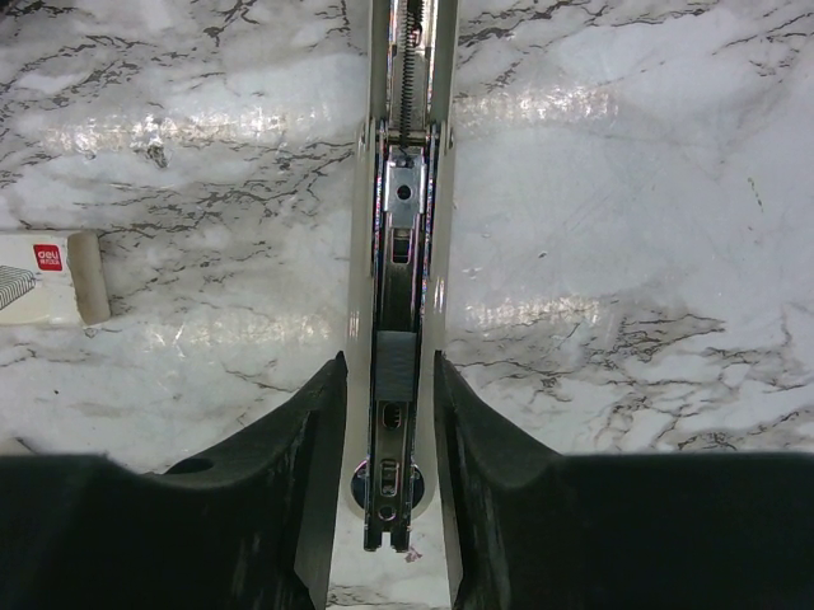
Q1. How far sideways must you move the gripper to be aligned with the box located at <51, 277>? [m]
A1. Roughly 0.109 m left.

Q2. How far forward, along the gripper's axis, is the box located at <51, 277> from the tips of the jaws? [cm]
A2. About 3.0 cm along the axis.

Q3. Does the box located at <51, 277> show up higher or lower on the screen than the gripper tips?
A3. The box located at <51, 277> is higher in the camera image.

